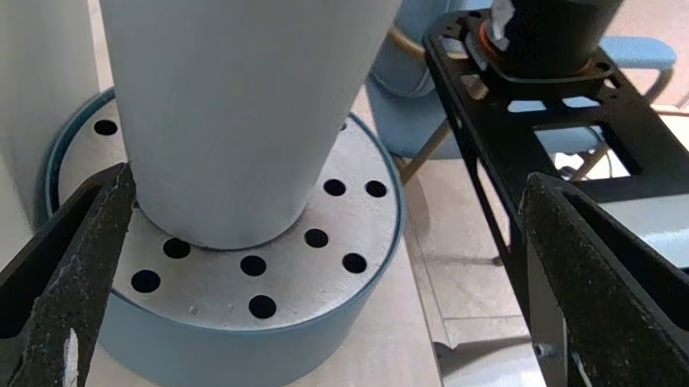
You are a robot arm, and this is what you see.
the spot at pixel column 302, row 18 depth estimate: 3.9 in
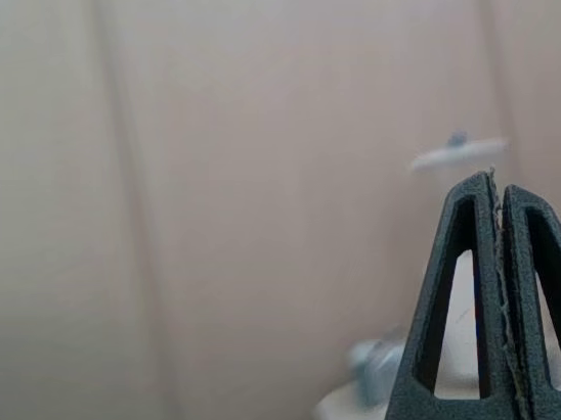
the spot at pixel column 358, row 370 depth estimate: 48.8 in
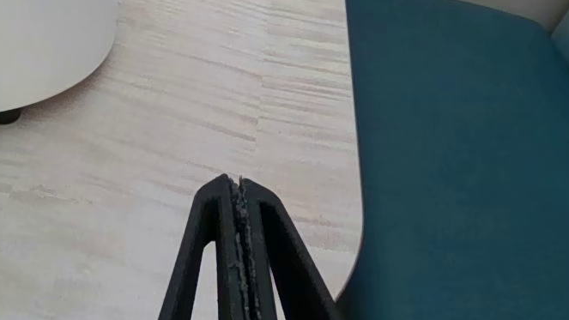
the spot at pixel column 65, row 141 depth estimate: 12.0 in
